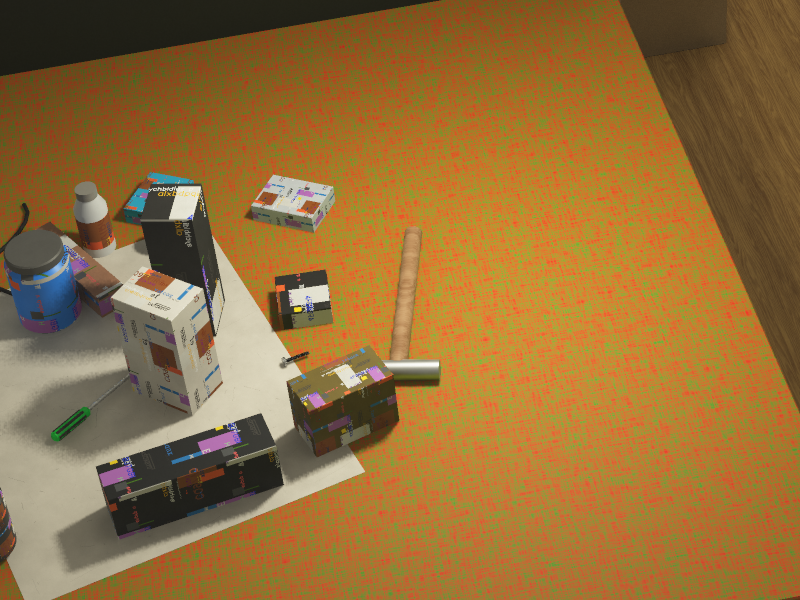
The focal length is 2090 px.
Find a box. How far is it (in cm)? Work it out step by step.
Position in the image: (167, 340)
Edge pixels: (150, 269), (186, 412)
Size in the image = sqrt((186 - 150)^2 + (412 - 269)^2) = 147 px
True size ≈ 19.2 cm
Depth = focal length * true size / size in the image = 2090 * 19.2 / 147 = 273.0 cm
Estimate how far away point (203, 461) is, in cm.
254.2
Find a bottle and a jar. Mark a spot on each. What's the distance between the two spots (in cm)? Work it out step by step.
Bottle: at (93, 221), depth ≈ 291.3 cm
Jar: at (42, 281), depth ≈ 278.0 cm
Offset across the image ≈ 9.8 cm
Depth offset = 291.3 - 278.0 = 13.3 cm
Distance = sqrt(offset across the image^2 + depth offset^2) = sqrt(9.8^2 + 13.3^2) = 16.5 cm
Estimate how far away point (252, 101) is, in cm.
319.9
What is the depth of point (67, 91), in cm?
326.4
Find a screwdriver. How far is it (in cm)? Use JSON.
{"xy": [81, 415], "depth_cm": 270.5}
